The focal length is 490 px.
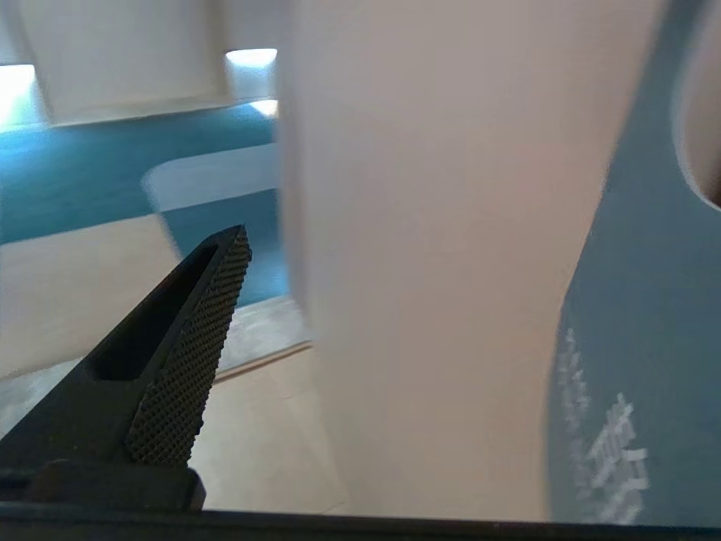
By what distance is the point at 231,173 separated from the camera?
2227 millimetres

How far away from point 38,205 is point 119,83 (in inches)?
40.62

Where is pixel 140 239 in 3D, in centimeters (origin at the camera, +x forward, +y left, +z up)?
(177.5, 78.5, 11.0)

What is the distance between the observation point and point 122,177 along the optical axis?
2.165 metres

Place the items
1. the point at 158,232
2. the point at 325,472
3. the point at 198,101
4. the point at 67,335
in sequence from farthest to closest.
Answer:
the point at 198,101 > the point at 158,232 > the point at 67,335 > the point at 325,472

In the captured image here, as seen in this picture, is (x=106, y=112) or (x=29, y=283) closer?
(x=29, y=283)

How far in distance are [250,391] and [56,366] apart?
0.507 m

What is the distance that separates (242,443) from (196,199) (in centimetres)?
119.4

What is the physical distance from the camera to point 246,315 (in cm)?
145.8

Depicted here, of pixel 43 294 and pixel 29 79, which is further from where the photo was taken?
pixel 29 79

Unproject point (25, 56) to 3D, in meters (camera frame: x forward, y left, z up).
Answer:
(2.417, 1.608, 1.027)

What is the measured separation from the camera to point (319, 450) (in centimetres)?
111.8

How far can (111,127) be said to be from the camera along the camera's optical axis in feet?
8.585

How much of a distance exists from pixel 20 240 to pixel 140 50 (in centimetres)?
139.1

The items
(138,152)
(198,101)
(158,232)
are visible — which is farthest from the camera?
(198,101)

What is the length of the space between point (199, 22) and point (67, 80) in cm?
74.2

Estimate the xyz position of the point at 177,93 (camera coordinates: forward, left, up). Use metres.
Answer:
(2.836, 1.044, 1.011)

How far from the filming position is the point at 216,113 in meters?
2.817

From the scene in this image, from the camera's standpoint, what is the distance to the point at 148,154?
2.359 m

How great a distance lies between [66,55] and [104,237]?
1309 millimetres

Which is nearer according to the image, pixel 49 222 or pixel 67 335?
pixel 67 335

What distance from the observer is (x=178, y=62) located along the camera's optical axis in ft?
9.068

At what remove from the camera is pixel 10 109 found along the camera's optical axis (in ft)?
8.145
